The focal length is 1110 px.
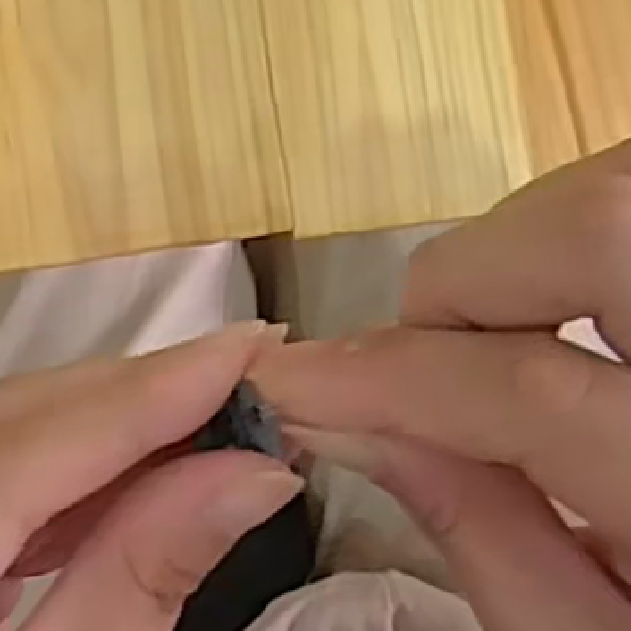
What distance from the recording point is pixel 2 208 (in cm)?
26.6

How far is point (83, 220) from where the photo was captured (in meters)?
0.269

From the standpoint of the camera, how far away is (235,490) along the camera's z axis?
0.544 feet

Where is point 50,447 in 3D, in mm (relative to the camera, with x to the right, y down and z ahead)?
(-37, 19, 157)

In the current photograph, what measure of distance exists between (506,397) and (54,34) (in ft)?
0.554

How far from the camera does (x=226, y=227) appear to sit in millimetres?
275

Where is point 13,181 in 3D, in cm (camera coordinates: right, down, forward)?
(-7.4, -3.3, 26.6)

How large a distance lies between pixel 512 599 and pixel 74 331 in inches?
10.41

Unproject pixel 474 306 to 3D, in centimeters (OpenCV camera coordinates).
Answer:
(2.1, -0.2, 15.2)

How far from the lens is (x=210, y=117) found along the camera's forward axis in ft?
0.899

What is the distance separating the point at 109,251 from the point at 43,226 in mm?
17

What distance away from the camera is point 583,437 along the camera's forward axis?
0.472 ft

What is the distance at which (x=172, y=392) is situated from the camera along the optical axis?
0.536ft

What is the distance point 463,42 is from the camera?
0.929 ft

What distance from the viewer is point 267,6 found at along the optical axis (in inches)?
10.84
